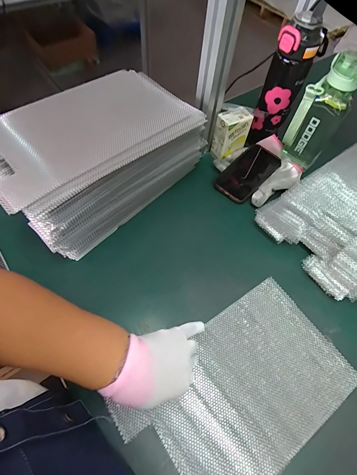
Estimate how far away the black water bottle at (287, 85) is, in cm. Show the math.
Opposite edges: (309, 11), (266, 137)
Physical size ≈ 27.7 cm
Size in pixels = √((309 − 266)² + (137 − 11)²) = 133 px
Focal length ≈ 260 px
Distance from the camera = focal length × physical size / size in pixels = 260 × 27.7 / 133 = 54.2 cm
